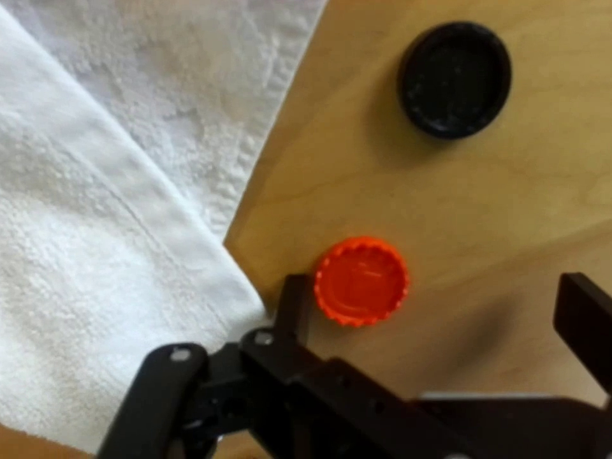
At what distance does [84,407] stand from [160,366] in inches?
2.00

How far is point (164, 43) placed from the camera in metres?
0.118

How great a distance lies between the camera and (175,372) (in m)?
0.104

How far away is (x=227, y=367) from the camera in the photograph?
0.114 metres

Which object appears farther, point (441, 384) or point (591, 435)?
point (441, 384)

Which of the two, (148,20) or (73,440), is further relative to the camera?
(73,440)

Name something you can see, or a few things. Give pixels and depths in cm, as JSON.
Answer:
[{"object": "white cloth", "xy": [96, 223], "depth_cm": 13.2}, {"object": "orange disc", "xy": [361, 281], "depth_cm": 15.2}]

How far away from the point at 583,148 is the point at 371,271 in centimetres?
7.8

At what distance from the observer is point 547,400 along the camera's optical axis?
91mm

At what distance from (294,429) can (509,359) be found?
0.113 m

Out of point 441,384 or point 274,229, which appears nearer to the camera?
point 274,229

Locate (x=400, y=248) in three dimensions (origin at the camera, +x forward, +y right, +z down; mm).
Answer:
(153, 32, 6)

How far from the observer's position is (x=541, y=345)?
0.174m

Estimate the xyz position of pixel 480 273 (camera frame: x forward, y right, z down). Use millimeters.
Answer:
(159, 61, 15)

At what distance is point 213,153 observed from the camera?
0.132 metres

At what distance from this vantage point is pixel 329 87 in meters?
0.131

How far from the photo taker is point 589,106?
13.6cm

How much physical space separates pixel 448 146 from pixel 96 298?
0.110m
